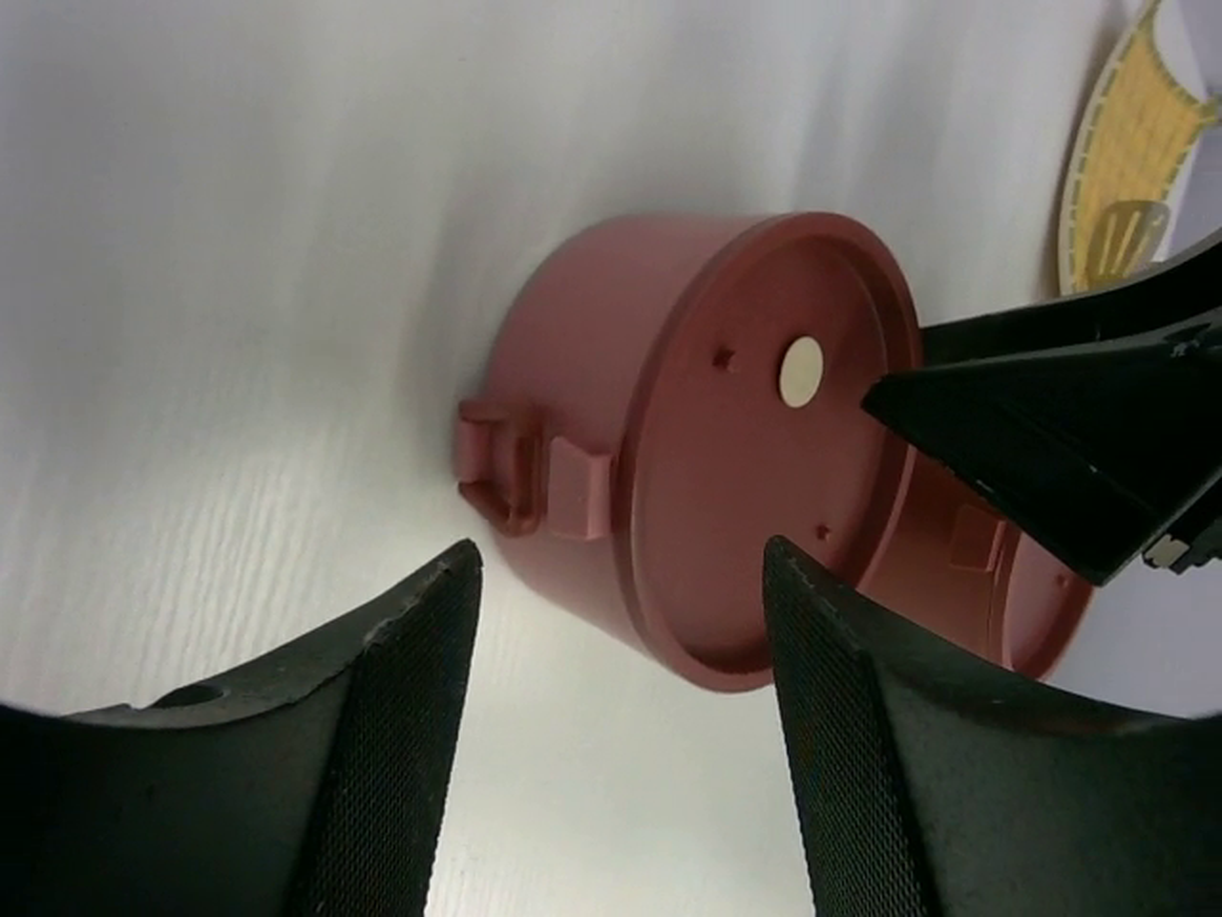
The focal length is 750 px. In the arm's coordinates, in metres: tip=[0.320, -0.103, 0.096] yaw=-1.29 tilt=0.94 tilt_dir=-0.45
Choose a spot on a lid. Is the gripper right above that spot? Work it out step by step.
Lid: at (753, 444)
Going straight down, the gripper lands at: (407, 475)
Offset right in the image: about 0.080 m
Offset up in the image: about 0.007 m
Image right, in the arm's axes = (cos(yaw), sin(yaw)) = (cos(-1.29), sin(-1.29)) = (0.277, -0.961)
Image up, in the arm's axes = (-sin(yaw), cos(yaw)) = (0.961, 0.277)
Move = offset right * image right + offset up * image up = 0.080 * (0.277, -0.961) + 0.007 * (0.961, 0.277) = (0.029, -0.075) m
Goal = tip + move = (0.320, -0.103) + (0.029, -0.075) = (0.349, -0.178) m
Distance to move = sqrt(0.029^2 + (-0.075)^2) = 0.080 m
Lined up (within 0.02 m)? 0.080 >= 0.02, so no
